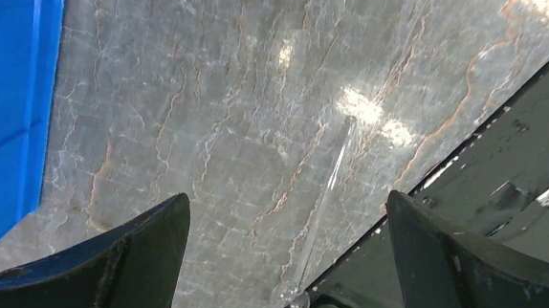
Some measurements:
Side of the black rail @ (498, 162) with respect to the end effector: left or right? right
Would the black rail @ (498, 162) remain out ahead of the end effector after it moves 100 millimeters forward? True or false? false
